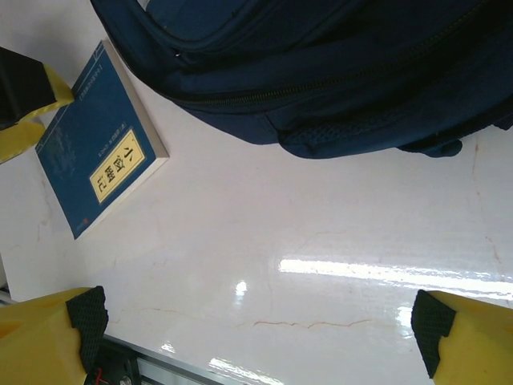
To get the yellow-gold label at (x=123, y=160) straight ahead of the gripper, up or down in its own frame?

down

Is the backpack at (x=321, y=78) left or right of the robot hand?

right

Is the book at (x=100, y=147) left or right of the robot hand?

left

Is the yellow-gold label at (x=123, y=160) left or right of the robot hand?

left

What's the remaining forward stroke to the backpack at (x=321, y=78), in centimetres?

8.4

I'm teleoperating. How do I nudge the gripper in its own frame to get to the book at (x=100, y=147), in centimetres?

left 15.9 / down 2.8 / forward 23.0

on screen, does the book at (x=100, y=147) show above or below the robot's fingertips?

above

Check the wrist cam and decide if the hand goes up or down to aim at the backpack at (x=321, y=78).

up

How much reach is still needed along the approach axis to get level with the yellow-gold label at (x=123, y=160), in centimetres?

20.7

